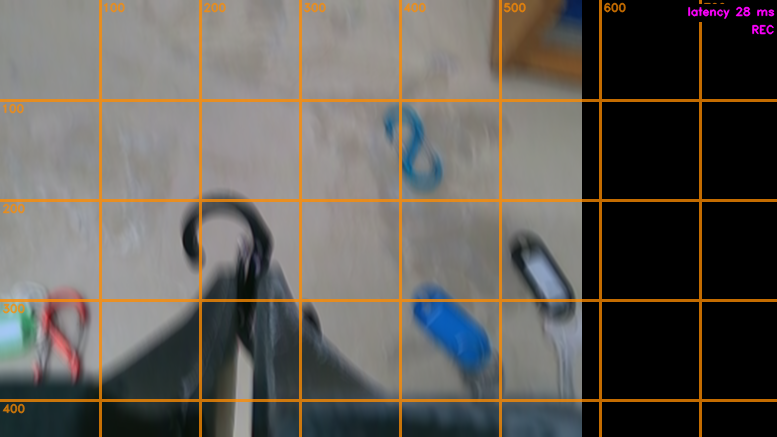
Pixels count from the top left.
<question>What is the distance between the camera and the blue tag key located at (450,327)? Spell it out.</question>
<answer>Thirty-one centimetres.</answer>
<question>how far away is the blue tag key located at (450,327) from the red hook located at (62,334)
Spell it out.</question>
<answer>Twenty-one centimetres.</answer>
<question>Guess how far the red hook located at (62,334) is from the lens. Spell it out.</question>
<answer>Thirty centimetres.</answer>
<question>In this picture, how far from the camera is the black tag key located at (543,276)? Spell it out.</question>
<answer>Thirty-two centimetres.</answer>
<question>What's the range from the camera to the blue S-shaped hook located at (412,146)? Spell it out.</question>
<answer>Thirty-four centimetres.</answer>
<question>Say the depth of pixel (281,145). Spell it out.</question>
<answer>Thirty-four centimetres.</answer>
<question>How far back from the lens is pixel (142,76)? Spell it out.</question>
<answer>Thirty-five centimetres.</answer>
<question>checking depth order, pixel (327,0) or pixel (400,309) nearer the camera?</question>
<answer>Pixel (400,309).</answer>
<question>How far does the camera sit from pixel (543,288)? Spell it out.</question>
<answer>Thirty-two centimetres.</answer>
